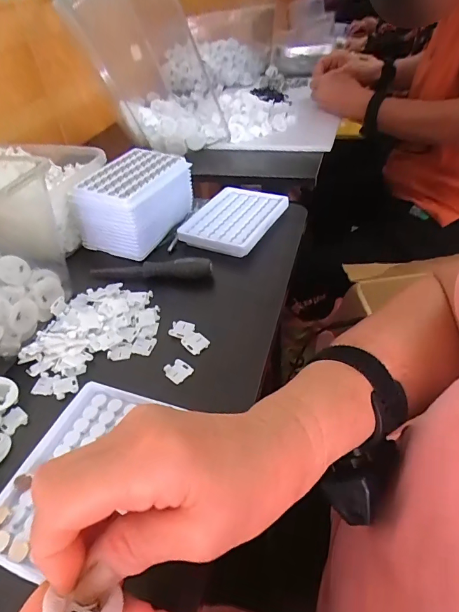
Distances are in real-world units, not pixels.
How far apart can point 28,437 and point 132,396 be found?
88mm

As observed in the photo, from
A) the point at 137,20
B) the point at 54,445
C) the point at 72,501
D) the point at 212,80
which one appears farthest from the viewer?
the point at 212,80

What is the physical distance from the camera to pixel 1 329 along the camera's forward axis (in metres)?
0.353

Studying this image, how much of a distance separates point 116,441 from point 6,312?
10.24 inches

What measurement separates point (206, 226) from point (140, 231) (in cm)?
8.8

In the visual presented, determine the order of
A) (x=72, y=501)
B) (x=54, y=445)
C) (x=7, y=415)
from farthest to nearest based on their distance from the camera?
(x=7, y=415) > (x=54, y=445) > (x=72, y=501)

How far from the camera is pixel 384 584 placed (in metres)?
0.223

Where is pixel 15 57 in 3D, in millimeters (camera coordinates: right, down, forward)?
(-364, -423, 664)

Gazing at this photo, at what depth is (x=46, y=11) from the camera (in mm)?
637

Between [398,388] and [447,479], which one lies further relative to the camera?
[398,388]

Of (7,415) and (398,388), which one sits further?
(7,415)

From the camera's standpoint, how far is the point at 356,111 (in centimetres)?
81.7

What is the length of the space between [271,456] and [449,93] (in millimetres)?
924

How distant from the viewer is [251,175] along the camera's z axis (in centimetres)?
62.5

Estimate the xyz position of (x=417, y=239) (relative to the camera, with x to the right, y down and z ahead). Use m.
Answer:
(0.404, -0.142, 0.835)

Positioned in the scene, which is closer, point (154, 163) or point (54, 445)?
point (54, 445)

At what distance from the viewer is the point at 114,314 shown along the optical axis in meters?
0.398

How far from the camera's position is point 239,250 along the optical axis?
0.453 m

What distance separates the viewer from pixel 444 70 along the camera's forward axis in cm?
76.4

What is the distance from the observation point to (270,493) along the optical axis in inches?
6.85

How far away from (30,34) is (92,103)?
0.582ft

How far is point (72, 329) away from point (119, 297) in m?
0.064

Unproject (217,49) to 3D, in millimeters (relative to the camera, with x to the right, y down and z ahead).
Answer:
(-30, -610, 930)
